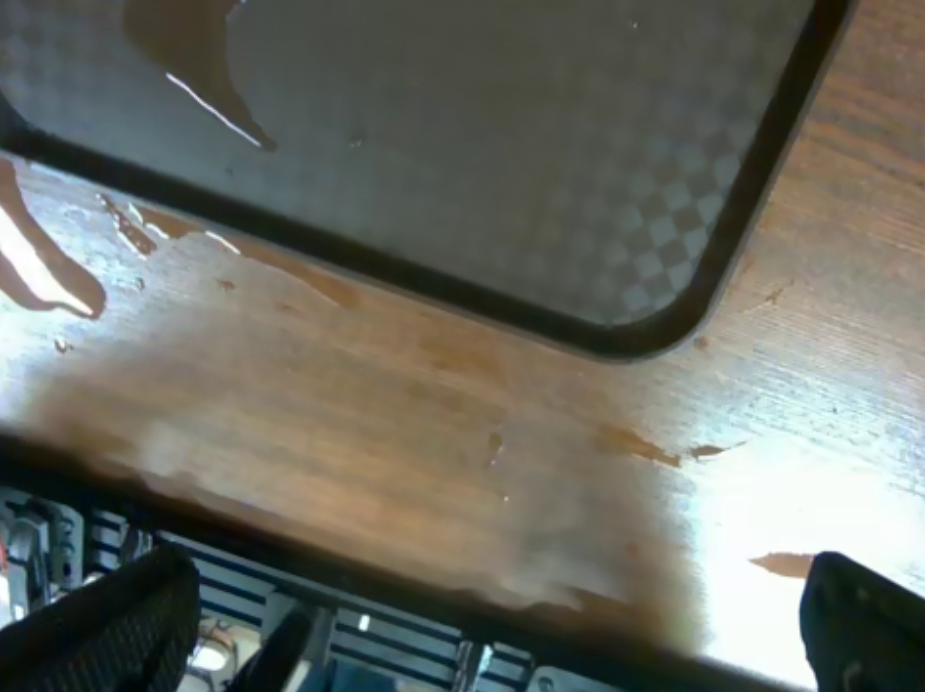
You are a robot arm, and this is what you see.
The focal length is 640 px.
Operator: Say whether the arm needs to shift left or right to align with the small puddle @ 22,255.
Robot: left
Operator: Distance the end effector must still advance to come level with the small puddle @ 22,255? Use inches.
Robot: 11.4
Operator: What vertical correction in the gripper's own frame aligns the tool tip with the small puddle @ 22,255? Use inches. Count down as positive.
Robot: 1.3
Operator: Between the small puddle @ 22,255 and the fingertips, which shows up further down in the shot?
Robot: the fingertips
